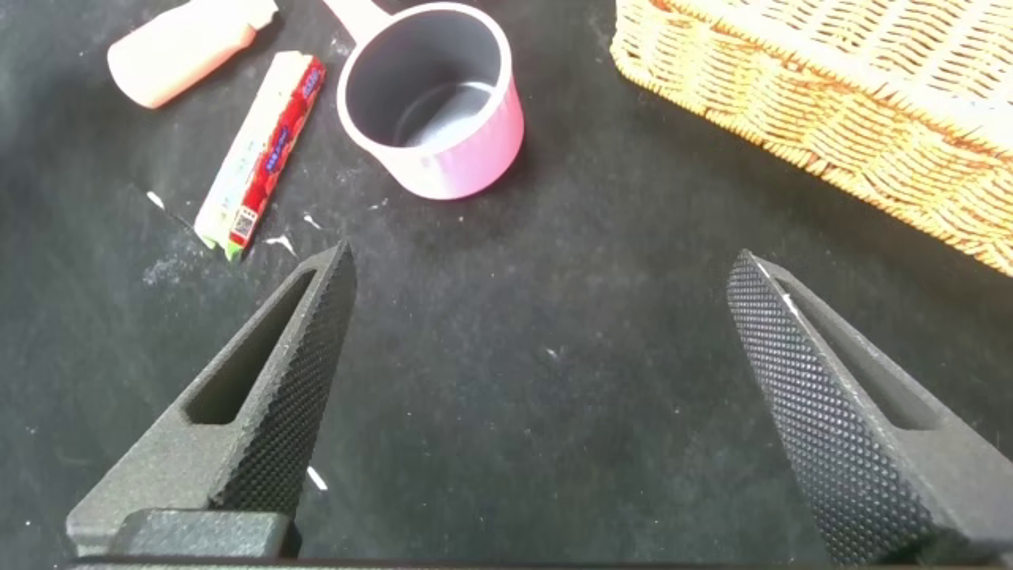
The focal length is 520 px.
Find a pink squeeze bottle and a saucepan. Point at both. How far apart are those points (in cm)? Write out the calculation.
Pink squeeze bottle: at (170, 53), depth ≈ 33.9 cm
Saucepan: at (431, 113), depth ≈ 30.4 cm
Gap in the image plane ≈ 18.7 cm
Depth gap = 33.9 - 30.4 = 3.5 cm
Distance = sqrt(gap in the image plane^2 + depth gap^2) = sqrt(18.7^2 + 3.5^2) = 19.0 cm
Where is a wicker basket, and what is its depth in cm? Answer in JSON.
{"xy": [860, 84], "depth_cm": 18.2}
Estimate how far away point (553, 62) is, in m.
0.294
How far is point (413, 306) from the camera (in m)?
0.272
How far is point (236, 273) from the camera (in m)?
0.305
